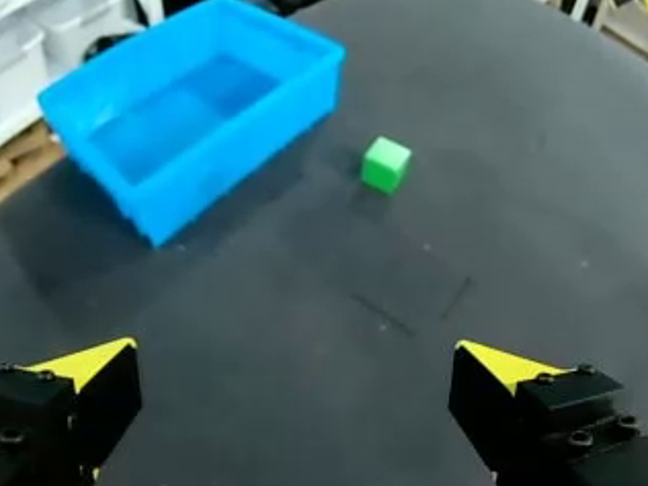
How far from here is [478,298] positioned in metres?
0.312

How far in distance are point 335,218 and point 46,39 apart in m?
1.395

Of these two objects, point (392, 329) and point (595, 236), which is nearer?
point (392, 329)

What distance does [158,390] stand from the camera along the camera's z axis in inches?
10.12

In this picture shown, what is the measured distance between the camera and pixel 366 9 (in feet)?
1.755

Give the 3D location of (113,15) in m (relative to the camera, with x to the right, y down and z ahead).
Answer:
(-0.725, -0.771, 1.213)

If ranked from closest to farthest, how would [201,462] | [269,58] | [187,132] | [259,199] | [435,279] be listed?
[201,462], [435,279], [259,199], [187,132], [269,58]

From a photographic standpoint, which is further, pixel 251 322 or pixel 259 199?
pixel 259 199

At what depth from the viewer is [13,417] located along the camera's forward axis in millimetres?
62

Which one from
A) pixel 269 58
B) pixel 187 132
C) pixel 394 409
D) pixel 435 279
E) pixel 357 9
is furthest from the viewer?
pixel 357 9

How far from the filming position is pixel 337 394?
0.878ft

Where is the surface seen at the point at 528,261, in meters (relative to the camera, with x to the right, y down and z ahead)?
(0.170, 0.019, 0.333)

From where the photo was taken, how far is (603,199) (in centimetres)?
37.9

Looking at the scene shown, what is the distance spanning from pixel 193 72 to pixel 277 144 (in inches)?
5.89

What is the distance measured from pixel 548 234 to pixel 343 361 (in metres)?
0.215

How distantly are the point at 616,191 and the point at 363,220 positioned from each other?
0.288m

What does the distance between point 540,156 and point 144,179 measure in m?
0.384

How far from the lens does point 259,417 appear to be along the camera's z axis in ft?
0.839

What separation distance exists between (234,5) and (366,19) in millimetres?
206

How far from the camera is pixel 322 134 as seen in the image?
1.281 feet

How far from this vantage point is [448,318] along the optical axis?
0.992 feet

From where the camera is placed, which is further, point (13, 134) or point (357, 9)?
point (13, 134)

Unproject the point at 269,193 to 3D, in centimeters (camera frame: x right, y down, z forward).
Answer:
(-4.4, -4.0, 34.9)
